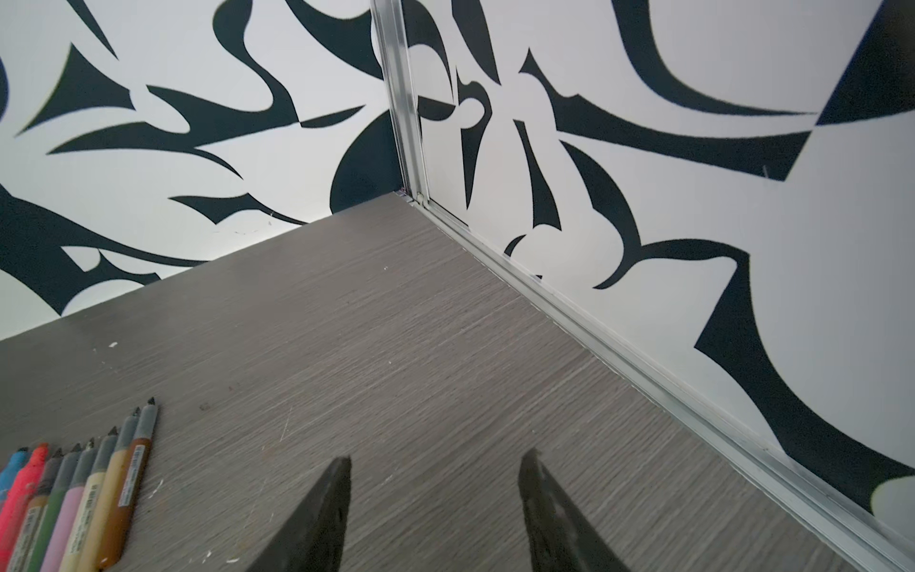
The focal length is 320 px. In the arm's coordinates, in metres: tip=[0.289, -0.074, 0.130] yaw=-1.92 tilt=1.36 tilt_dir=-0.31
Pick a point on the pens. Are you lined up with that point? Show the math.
Pens: pixel (87, 495)
Where the gripper would land if lowered vertically: below the picture
Error right in the picture ≈ -0.269 m
Error up in the picture ≈ 0.050 m
Picture right, in the arm's axes = (cos(yaw), sin(yaw)) = (cos(-1.92), sin(-1.92)) = (-0.342, -0.940)
Picture up, in the arm's axes = (-sin(yaw), cos(yaw)) = (0.940, -0.342)
Move = error right × picture right + error up × picture up = -0.269 × (-0.342, -0.940) + 0.050 × (0.940, -0.342) = (0.139, 0.236) m
New position = tip + move = (0.289, -0.074) + (0.139, 0.236) = (0.428, 0.162) m
Distance to move = √(0.139² + 0.236²) = 0.274 m
Lined up (within 0.02 m)? 0.274 ≥ 0.02, so no
